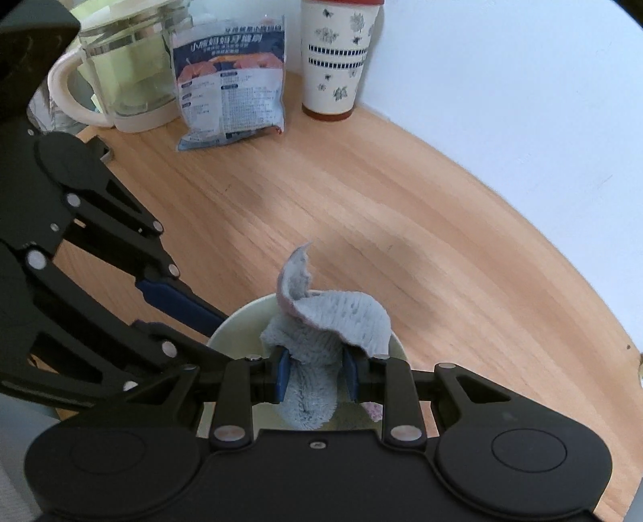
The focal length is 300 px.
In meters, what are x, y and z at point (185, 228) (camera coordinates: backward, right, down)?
(-0.250, -0.123, -0.046)

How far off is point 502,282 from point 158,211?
0.34 metres

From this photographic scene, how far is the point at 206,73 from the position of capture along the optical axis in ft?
0.80

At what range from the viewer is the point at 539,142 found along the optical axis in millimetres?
212

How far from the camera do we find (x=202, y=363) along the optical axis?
12.0 cm

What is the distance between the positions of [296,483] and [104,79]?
1.432ft

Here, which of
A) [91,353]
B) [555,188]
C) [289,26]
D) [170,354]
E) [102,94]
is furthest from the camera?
[289,26]

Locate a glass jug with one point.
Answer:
(124, 76)

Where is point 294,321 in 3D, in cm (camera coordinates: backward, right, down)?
(-12.1, -1.0, 1.8)

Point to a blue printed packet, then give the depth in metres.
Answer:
(231, 86), 0.252 metres

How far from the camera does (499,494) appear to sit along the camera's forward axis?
34 mm

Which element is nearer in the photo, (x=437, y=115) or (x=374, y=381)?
(x=374, y=381)

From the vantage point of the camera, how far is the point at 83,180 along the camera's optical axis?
99mm

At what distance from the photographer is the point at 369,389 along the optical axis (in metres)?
0.09

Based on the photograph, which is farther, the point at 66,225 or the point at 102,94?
the point at 102,94

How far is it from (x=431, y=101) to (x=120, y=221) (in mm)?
323

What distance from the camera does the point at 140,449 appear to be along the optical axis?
4.5 centimetres

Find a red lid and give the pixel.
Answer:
(345, 1)

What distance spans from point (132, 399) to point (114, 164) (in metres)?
0.35

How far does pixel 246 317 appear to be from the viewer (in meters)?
0.15
